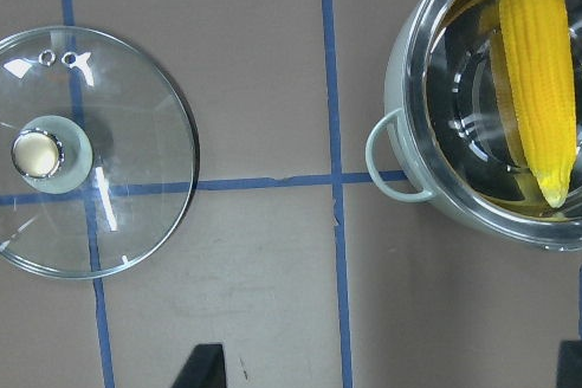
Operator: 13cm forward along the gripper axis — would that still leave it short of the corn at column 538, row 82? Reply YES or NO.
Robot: YES.
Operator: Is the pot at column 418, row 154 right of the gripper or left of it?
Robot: Right.
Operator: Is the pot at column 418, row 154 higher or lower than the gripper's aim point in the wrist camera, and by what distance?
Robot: 4cm up.
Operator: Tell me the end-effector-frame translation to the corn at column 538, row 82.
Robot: 13cm to the right / 9cm up / 30cm forward.
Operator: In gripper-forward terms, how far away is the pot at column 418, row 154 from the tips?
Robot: 25cm.
